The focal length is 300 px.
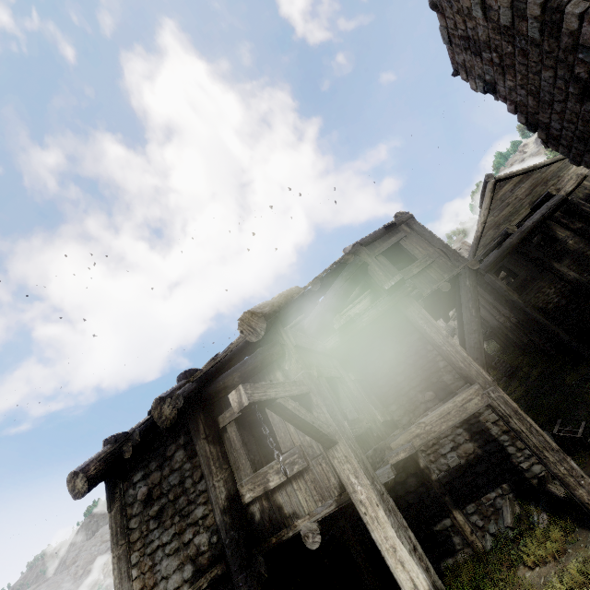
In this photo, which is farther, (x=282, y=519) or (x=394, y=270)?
(x=394, y=270)

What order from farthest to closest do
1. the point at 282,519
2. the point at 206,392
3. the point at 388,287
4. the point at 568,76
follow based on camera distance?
the point at 568,76 → the point at 388,287 → the point at 206,392 → the point at 282,519

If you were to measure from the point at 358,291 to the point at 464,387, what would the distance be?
569cm

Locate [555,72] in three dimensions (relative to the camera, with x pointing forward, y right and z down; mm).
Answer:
(7605, 6714, -5740)

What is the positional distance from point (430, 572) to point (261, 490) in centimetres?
280

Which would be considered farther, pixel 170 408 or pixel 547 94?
pixel 547 94

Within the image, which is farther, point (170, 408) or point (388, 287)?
point (388, 287)

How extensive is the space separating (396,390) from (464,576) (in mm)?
4050

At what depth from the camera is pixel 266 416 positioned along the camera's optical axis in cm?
921

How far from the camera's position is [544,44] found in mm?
7156

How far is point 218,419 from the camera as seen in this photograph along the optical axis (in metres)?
5.70

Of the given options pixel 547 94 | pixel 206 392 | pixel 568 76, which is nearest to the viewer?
pixel 206 392

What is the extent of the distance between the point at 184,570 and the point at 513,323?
1846cm

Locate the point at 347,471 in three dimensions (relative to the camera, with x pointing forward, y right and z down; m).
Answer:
(3.31, 0.58, 1.98)

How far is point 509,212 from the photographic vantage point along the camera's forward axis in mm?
15938

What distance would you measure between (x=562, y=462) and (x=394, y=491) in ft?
14.1

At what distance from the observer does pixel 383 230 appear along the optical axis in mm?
10438

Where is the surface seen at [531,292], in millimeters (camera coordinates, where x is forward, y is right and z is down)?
(14562, 11673, -114)

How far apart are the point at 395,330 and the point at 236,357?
4.95 m

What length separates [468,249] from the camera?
118 feet

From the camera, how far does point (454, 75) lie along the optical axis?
11.2 m

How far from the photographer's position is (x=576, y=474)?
5.05 meters

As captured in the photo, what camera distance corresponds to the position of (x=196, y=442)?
553cm
